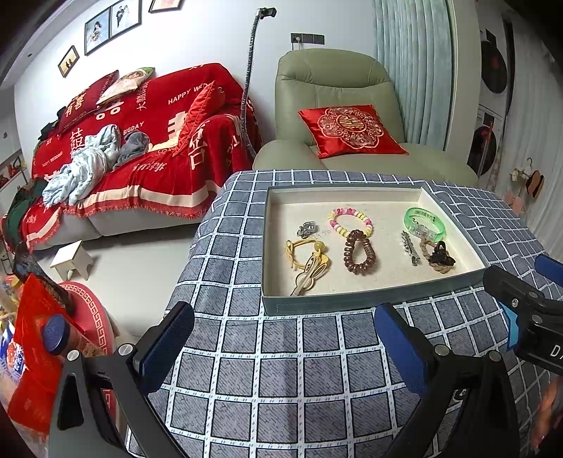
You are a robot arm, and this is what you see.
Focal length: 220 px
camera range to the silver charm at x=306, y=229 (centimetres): 29.7
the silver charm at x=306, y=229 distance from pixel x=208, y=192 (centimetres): 68.7
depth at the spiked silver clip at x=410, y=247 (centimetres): 26.0
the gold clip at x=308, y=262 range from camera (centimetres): 25.6
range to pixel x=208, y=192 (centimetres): 85.9
